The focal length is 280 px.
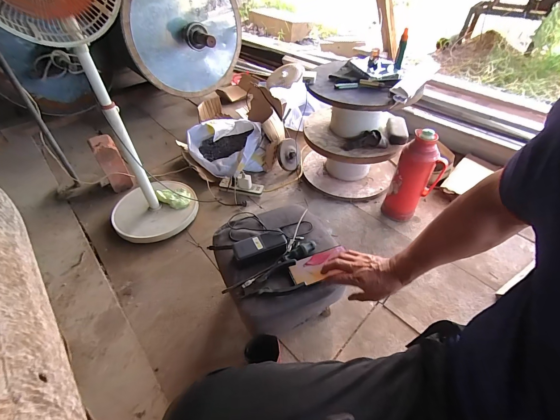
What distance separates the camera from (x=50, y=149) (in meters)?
1.11

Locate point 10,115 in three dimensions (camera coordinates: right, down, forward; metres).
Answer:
(-1.682, -0.590, 1.729)

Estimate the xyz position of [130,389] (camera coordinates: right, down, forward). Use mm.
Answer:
(-381, 457, 704)

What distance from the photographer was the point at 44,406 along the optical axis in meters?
0.31

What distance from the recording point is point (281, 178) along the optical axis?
1299mm

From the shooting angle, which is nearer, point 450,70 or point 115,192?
point 115,192

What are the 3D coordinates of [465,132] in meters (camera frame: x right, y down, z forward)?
(0.879, -0.366, 1.306)

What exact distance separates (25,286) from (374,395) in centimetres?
54.1

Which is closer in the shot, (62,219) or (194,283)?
(194,283)

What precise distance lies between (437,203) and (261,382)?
3.509ft

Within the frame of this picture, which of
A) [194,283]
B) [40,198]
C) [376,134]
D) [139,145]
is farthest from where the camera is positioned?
[139,145]

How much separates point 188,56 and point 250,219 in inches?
46.42

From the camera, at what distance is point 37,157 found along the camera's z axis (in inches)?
56.60

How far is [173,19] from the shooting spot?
1.46 m

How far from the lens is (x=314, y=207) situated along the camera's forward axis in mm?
1151

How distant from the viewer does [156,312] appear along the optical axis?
0.85 meters

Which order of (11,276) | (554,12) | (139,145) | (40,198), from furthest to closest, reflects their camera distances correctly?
(554,12) → (139,145) → (40,198) → (11,276)

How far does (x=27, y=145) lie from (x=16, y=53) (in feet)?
1.50

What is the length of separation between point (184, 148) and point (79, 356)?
0.93 metres

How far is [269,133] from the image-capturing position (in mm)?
1200

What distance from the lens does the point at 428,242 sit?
466 millimetres

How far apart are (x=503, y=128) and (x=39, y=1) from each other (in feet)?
5.51

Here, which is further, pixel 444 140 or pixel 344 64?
pixel 444 140
